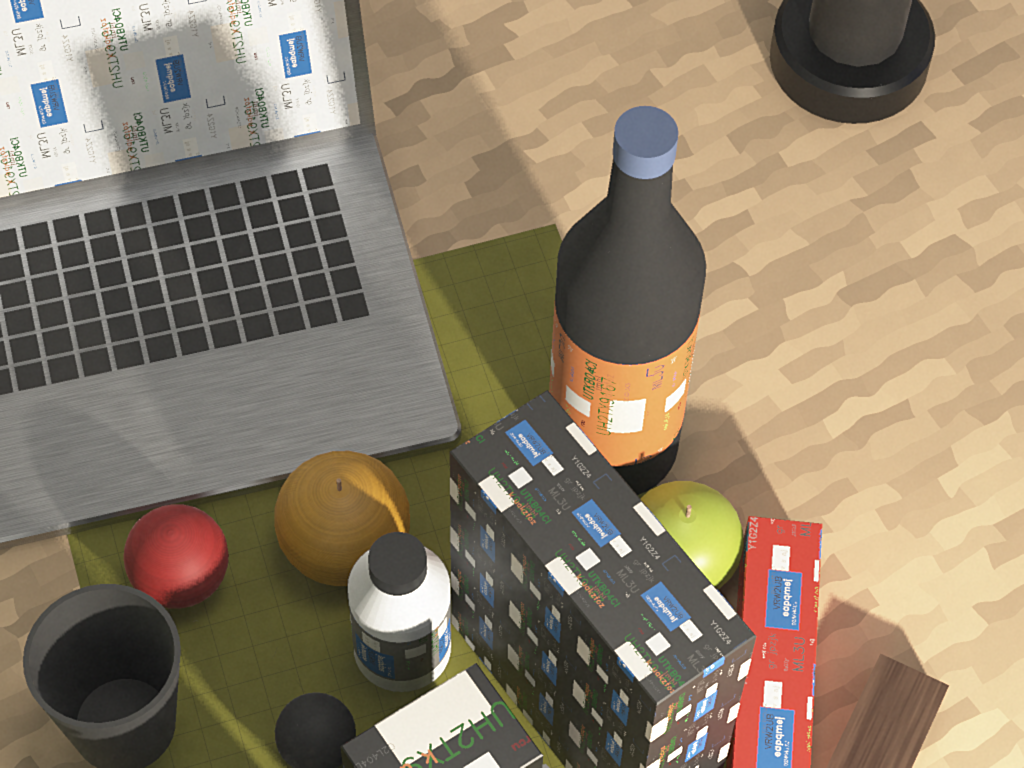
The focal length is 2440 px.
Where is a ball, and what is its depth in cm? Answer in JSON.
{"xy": [176, 555], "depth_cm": 130.1}
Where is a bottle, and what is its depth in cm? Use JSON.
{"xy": [400, 613], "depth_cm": 125.0}
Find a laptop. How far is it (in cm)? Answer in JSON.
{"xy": [196, 260], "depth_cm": 144.2}
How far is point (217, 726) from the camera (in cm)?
131.0
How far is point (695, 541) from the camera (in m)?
1.305
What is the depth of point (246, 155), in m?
1.479
